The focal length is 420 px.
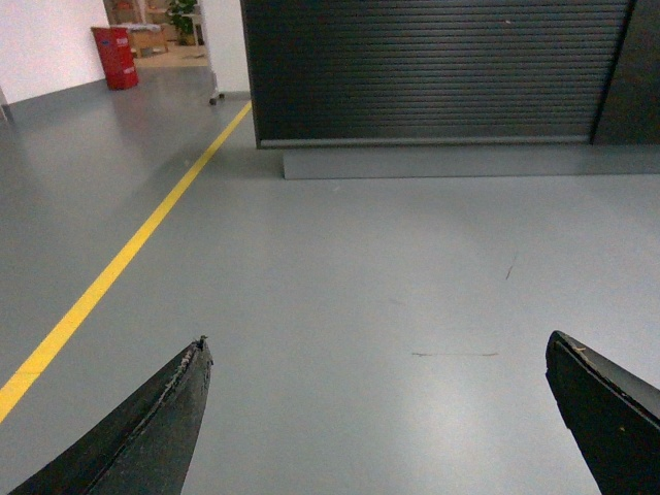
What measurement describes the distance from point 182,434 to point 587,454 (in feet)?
0.279

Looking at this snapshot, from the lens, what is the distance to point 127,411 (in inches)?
2.97

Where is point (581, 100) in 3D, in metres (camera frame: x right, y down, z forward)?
(0.934, -0.599, 1.571)

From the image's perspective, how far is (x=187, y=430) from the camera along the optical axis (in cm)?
8.8

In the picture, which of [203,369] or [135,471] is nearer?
[135,471]

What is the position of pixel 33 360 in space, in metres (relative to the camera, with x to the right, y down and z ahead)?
(-0.652, 0.225, 0.876)

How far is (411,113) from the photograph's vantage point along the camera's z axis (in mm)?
1592

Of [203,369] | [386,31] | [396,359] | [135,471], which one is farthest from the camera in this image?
[386,31]

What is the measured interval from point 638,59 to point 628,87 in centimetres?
9.4

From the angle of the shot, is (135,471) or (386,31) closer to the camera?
(135,471)

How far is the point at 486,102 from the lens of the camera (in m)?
1.577

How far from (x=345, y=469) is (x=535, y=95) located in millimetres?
1510

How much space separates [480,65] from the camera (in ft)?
4.964

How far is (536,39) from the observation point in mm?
1471

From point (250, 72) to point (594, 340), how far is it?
53.62 inches

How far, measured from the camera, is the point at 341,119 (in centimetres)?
159.4

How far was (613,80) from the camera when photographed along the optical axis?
151.7cm
